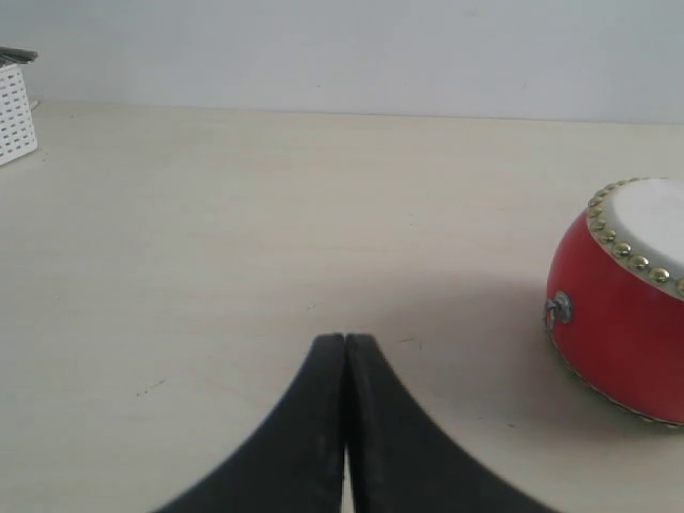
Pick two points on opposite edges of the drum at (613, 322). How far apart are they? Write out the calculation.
Real span ~ 12.9 cm
Edges: (613, 183), (613, 402)
Span in the image = 402 - 183 = 219 px
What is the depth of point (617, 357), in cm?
28.8
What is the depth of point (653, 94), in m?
0.655
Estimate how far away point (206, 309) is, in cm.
37.3
